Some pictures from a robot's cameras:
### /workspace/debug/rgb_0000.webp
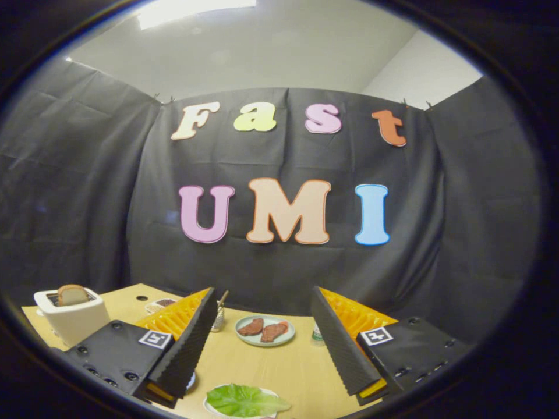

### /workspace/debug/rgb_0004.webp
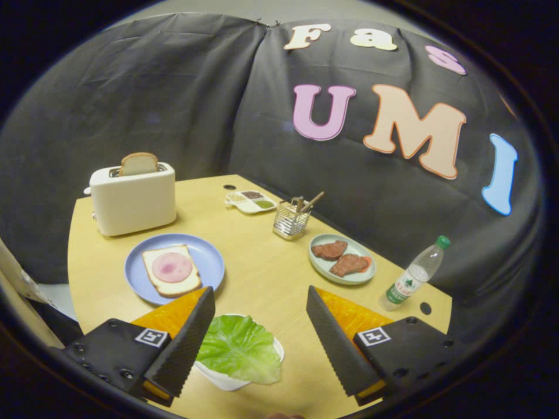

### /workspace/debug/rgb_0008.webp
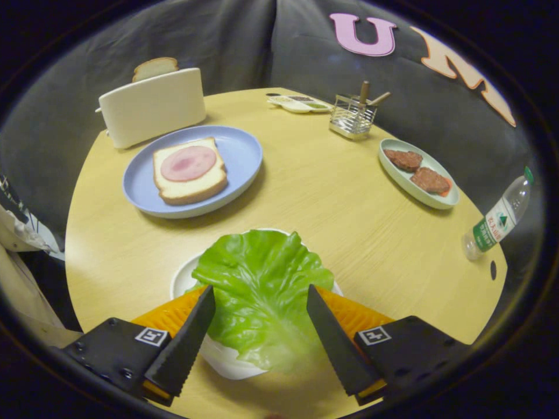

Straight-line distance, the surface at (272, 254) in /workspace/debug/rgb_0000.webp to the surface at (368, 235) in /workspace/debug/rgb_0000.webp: 44.5 cm.
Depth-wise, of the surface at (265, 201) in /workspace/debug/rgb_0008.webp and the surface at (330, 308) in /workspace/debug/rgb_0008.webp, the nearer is the surface at (330, 308) in /workspace/debug/rgb_0008.webp.
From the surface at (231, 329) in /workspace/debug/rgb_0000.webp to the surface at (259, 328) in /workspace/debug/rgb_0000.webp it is 10.0 cm.
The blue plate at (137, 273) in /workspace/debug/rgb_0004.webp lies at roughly 27.7 cm from the camera.
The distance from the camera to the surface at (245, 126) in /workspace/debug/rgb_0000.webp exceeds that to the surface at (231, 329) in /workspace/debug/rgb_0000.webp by 41.9 cm.
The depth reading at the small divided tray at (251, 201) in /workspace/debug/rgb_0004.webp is 69.3 cm.
